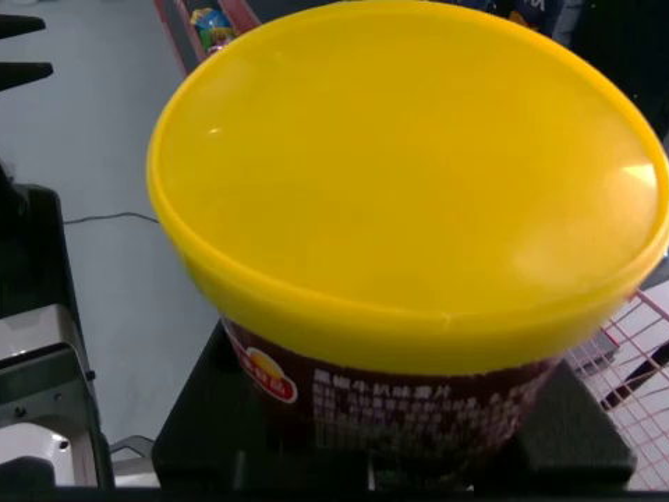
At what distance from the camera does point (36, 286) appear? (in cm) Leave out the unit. 47.8
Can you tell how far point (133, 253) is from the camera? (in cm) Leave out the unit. 161.1
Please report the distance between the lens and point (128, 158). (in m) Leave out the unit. 1.902
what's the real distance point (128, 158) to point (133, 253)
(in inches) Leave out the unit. 20.2
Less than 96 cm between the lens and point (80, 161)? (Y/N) N
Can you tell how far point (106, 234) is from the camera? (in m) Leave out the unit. 1.679
